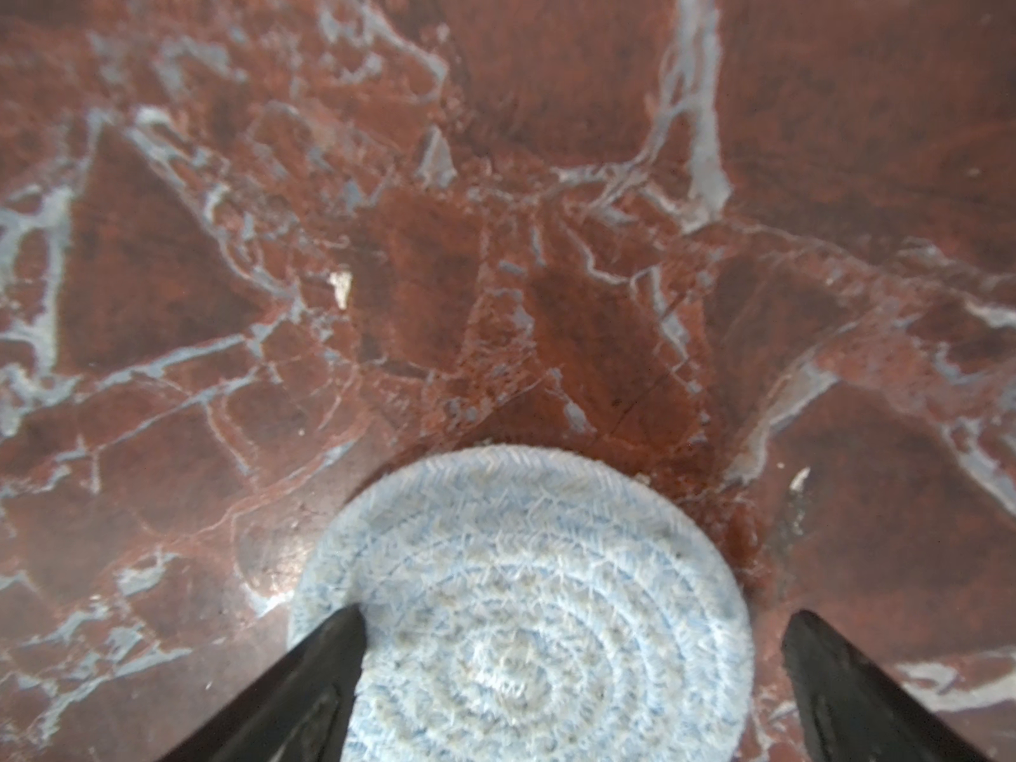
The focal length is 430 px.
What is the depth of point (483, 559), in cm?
9.2
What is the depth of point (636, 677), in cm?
10.0
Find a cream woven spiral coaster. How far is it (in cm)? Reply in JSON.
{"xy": [548, 596], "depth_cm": 9.4}
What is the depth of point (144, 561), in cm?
9.8
